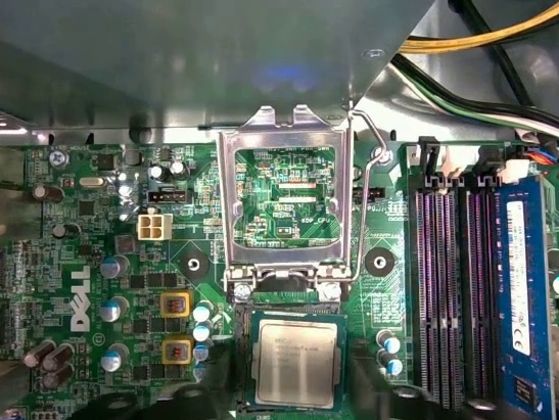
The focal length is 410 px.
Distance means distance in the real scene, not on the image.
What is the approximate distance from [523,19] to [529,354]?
0.145 metres

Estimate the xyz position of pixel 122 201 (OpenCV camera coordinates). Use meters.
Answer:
(-0.065, -0.003, 0.164)

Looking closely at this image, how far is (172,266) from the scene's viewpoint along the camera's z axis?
165 mm

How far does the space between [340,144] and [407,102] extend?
0.052 meters

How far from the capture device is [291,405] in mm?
158

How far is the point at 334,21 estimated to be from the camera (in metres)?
0.085

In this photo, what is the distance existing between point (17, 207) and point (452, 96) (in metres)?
0.175

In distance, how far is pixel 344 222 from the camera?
155mm

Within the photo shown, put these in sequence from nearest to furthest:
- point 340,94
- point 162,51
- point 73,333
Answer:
point 162,51 → point 340,94 → point 73,333

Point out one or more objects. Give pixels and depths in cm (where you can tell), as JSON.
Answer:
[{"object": "thin wire lever", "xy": [365, 196]}, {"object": "metal load plate", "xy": [290, 129], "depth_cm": 14.1}]

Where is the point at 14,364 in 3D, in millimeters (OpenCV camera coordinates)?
(-104, 60, 155)

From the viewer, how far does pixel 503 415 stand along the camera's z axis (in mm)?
101

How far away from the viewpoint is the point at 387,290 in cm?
16.7

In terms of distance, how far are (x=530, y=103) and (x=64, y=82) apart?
7.21 inches

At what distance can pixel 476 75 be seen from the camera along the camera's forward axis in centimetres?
18.1

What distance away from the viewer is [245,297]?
16.4 cm

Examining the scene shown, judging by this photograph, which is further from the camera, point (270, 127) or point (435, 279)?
point (435, 279)

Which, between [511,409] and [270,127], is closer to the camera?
[511,409]
